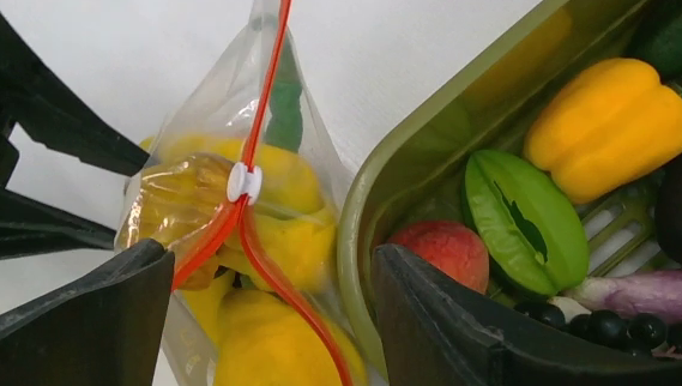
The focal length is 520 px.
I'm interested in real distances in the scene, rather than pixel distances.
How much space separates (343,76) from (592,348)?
368 mm

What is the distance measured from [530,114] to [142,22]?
13.21 inches

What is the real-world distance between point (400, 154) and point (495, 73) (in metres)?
0.060

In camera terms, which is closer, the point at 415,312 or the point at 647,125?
the point at 415,312

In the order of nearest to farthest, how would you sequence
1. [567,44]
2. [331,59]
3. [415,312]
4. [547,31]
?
[415,312] < [547,31] < [567,44] < [331,59]

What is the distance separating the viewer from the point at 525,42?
24.7 cm

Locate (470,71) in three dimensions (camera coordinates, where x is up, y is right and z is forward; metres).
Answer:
(0.055, 0.057, 0.240)

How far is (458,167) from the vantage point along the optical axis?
0.364 meters

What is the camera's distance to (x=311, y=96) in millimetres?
421

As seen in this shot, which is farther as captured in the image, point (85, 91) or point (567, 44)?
point (85, 91)

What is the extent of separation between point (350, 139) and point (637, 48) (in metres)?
0.198

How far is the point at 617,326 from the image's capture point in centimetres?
30.0

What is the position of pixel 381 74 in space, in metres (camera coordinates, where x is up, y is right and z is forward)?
(0.095, 0.031, 0.422)

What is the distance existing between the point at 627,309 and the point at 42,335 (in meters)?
0.327

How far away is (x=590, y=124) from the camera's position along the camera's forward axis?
31.2 cm

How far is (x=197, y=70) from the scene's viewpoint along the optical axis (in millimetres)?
436

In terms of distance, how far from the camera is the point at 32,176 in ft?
1.394

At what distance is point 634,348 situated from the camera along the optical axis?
296 millimetres

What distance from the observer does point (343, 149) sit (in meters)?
0.411

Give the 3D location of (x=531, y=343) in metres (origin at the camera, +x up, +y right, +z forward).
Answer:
(-0.021, 0.026, 0.077)

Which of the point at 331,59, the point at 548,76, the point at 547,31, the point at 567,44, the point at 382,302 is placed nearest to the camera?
the point at 382,302

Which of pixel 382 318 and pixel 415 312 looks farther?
pixel 382 318
